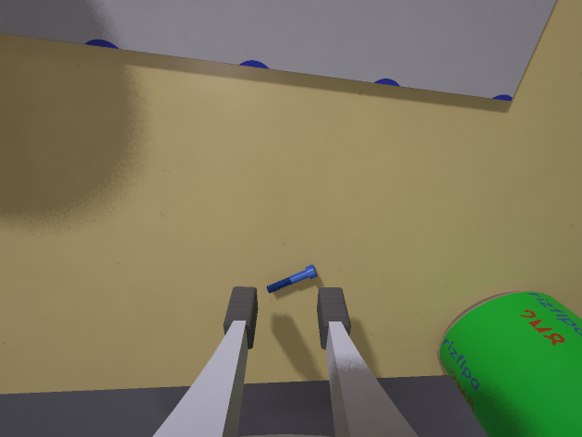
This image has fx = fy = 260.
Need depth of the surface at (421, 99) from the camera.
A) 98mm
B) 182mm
A

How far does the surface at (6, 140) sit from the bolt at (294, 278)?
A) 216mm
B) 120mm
B

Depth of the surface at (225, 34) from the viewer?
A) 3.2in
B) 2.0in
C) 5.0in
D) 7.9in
A

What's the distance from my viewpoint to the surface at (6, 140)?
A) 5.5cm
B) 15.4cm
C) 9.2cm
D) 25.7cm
C

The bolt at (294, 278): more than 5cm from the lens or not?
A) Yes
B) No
A

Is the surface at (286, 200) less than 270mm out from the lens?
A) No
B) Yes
B

